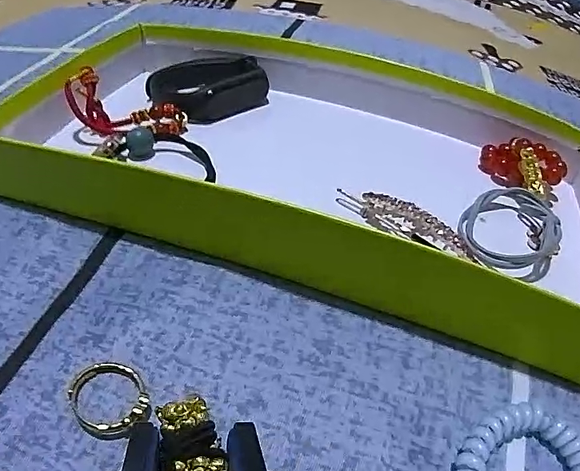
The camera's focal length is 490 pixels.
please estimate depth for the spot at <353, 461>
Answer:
123 mm
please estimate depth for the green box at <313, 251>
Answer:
156 mm
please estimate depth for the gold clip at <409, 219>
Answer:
195 mm
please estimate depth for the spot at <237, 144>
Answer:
234 mm
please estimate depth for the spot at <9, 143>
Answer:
168 mm
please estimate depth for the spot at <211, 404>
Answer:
132 mm
